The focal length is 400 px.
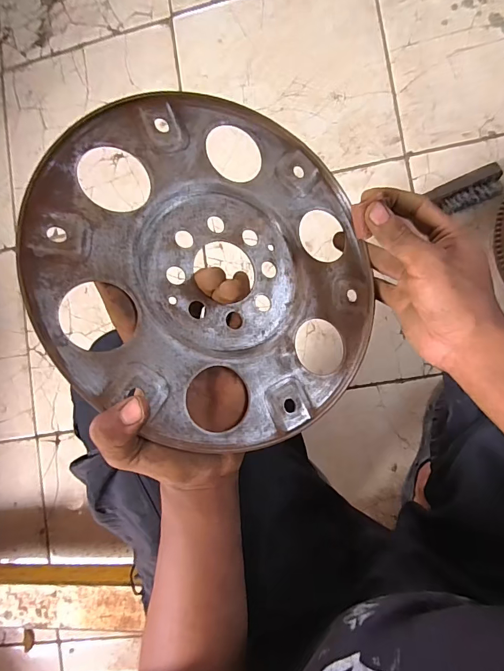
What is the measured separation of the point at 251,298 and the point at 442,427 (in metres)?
0.381

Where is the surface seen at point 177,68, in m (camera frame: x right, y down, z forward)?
(-0.148, -0.538, 0.858)

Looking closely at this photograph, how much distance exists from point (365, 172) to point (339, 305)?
20.41 inches

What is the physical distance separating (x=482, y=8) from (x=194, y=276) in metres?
0.841

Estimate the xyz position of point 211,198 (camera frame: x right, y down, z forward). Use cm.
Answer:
(-3.1, -10.6, 32.3)

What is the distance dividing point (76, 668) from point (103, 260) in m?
0.896

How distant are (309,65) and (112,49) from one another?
422 millimetres

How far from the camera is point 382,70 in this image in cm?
77.1

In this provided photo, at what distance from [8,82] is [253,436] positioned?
41.66 inches

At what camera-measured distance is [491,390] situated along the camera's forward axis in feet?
0.897

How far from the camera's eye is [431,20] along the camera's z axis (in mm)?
758

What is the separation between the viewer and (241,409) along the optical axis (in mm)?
303

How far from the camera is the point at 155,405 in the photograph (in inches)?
10.84

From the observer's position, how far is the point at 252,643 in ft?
1.088

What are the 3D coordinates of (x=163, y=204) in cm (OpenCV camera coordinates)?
(-6.5, -9.5, 30.5)

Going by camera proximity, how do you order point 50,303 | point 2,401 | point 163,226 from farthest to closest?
point 2,401 → point 163,226 → point 50,303

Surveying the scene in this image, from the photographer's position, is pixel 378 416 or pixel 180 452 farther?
pixel 378 416

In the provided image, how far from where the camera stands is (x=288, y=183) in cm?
34.9

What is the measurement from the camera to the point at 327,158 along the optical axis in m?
0.777

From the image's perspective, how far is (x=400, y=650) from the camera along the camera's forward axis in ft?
0.939

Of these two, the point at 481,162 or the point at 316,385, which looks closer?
the point at 316,385

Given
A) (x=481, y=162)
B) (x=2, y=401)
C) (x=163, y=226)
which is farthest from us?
(x=2, y=401)

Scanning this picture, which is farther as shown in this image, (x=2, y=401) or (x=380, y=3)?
(x=2, y=401)
